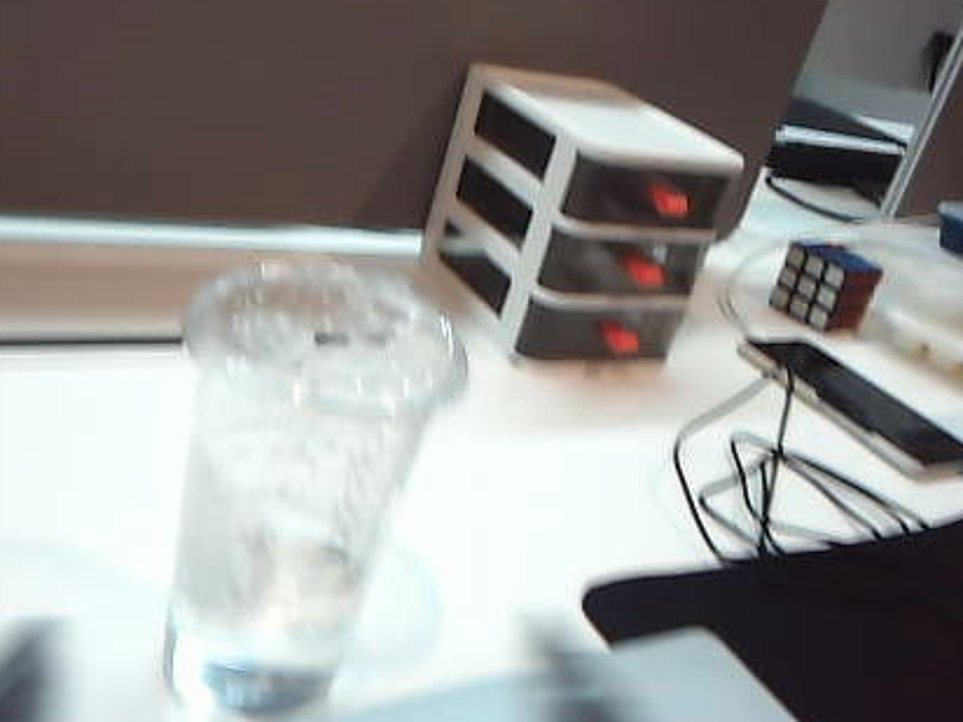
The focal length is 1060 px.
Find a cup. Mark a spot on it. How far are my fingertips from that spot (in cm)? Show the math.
Where the fingertips would meet: at (292, 656), depth ≈ 9.5 cm
Cup: at (309, 487), depth ≈ 33.3 cm
Forward = object depth − fingertip depth = 33.3 − 9.5 = 23.8 cm
Right of the fingertips ≈ -1.8 cm
Down from the fingertips ≈ 4.2 cm
Total distance = √(forward² + right² + down²) = √(23.8² + (-1.8)² + 4.2²) = 24.2 cm
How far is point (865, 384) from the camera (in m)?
0.792
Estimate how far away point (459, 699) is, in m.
0.387
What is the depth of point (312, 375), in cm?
32.6
